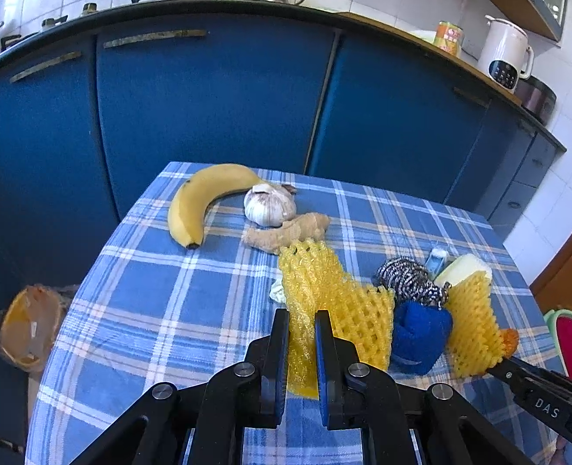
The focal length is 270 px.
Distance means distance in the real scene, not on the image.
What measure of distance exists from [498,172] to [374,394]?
3.195 feet

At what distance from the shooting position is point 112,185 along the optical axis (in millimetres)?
409

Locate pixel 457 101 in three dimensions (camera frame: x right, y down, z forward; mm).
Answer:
(384, -309, 469)

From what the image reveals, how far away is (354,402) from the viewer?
62mm

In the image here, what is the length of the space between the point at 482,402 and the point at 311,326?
194 mm

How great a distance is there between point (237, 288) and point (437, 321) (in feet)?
0.524

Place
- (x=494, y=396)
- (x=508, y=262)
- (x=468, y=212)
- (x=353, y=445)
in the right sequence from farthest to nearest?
1. (x=468, y=212)
2. (x=508, y=262)
3. (x=494, y=396)
4. (x=353, y=445)

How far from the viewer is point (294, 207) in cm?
27.7

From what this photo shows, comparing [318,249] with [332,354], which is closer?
[332,354]

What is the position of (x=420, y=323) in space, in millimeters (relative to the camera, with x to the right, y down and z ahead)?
(90, 61, 157)

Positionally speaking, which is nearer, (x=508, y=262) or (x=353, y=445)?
(x=353, y=445)

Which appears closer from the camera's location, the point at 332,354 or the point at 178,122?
the point at 332,354

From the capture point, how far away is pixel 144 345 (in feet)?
0.543

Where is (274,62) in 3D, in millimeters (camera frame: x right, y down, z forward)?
(-21, -265, 358)

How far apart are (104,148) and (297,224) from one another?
35.9 centimetres

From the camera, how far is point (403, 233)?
1.021 ft

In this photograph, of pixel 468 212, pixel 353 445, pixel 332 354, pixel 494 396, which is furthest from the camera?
pixel 468 212

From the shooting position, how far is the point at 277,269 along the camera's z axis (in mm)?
242

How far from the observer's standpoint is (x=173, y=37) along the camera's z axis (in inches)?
11.21

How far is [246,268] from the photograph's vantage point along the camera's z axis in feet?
0.781

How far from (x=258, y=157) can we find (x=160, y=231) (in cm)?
26.2

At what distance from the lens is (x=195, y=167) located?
36.6 cm

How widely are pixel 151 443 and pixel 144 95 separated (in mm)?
431
